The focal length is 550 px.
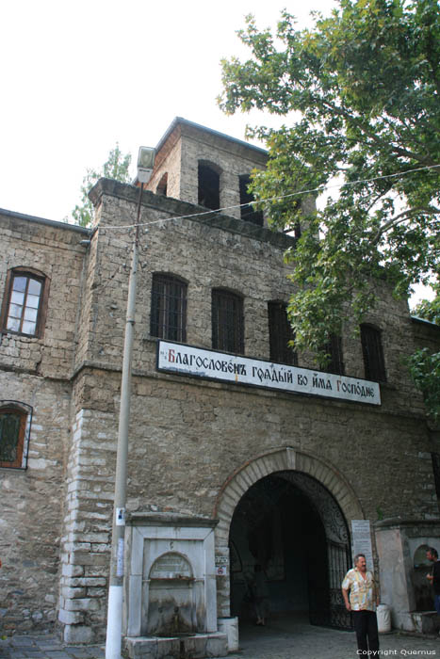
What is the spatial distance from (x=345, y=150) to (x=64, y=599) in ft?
29.5

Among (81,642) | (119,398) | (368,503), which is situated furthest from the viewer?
(368,503)

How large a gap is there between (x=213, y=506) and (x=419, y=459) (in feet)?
18.4

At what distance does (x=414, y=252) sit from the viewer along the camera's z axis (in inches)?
445

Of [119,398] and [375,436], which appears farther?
[375,436]

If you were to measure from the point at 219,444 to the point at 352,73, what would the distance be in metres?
6.64

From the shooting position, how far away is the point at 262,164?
14.1 metres

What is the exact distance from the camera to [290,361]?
11.8 metres

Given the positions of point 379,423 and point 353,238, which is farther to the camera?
point 379,423

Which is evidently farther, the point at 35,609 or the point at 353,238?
the point at 353,238

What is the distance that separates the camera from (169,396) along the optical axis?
976 cm

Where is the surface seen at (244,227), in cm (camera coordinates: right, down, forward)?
(54, -224, 1214)

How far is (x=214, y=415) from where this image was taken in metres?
10.1

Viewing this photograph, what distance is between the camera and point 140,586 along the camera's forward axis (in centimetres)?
792

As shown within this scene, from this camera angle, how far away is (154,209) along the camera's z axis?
1116cm

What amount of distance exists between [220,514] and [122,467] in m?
3.01

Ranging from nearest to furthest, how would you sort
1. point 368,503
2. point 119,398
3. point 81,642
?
point 81,642 < point 119,398 < point 368,503

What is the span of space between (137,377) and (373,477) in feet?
18.3

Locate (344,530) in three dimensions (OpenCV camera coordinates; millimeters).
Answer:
(2468, 3992, 10977)

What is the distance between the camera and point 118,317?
9891mm

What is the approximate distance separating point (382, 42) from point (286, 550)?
11.2 metres

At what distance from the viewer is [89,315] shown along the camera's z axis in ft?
31.9

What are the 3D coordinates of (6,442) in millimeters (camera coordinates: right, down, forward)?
(-3610, 1916, 9336)
